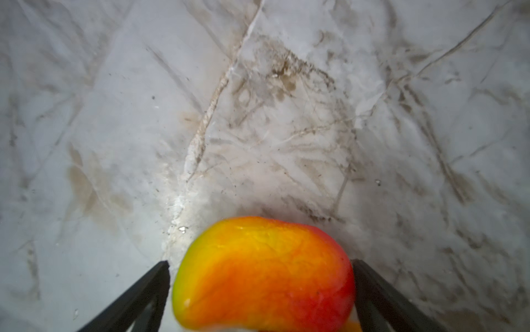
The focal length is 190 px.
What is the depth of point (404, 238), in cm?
11.4
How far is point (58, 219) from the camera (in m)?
0.119
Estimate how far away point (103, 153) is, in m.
0.121
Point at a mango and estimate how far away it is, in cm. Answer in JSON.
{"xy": [264, 275], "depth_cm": 7.5}
